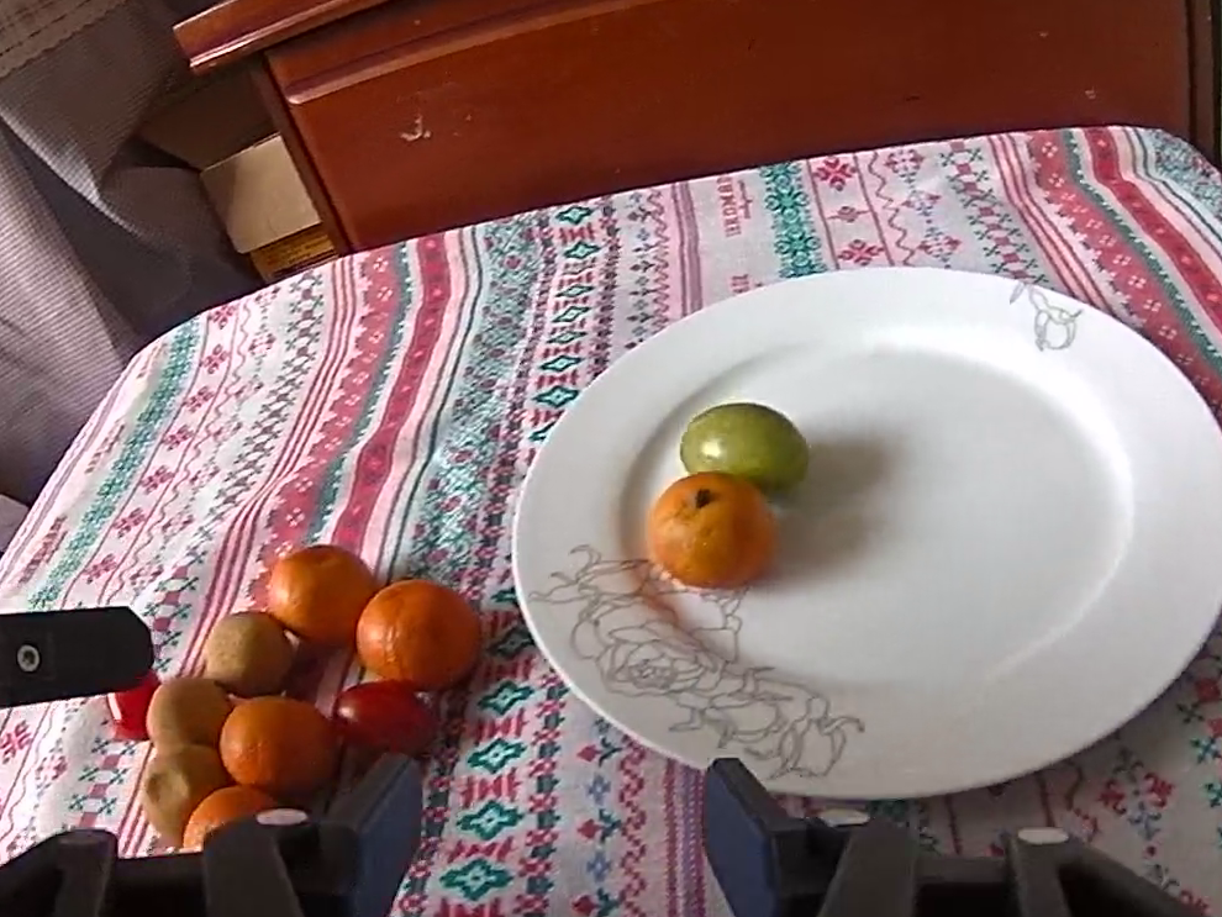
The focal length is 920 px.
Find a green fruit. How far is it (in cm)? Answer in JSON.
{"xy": [743, 441], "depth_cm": 24.4}
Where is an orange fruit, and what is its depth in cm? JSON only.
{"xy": [709, 530], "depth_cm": 22.4}
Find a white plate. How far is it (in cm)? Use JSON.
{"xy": [1011, 530], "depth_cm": 22.1}
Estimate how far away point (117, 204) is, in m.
0.536
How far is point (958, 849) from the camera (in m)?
0.173
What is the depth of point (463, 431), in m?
0.329
